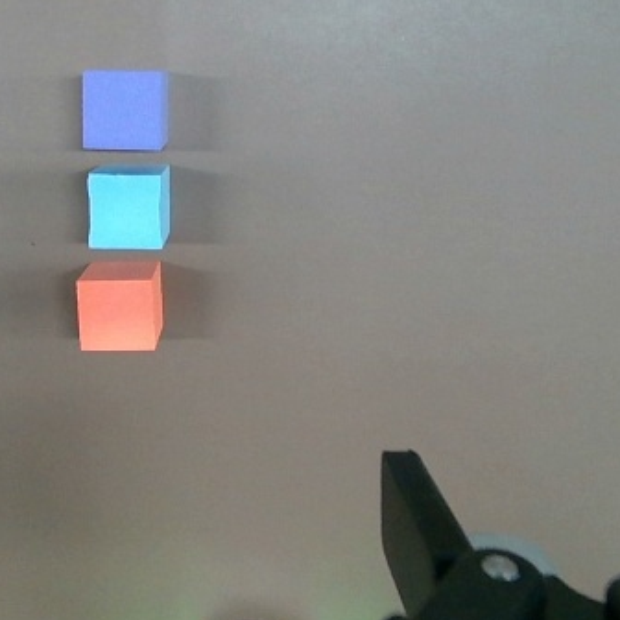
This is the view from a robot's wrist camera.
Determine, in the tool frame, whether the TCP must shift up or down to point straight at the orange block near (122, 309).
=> Down.
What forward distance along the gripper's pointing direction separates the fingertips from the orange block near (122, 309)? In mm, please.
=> 408 millimeters.
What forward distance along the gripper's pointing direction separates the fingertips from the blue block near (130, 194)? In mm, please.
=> 410 millimeters.
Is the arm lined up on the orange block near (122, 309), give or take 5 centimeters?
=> No.
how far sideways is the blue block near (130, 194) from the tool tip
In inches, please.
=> Left by 2.2 inches.
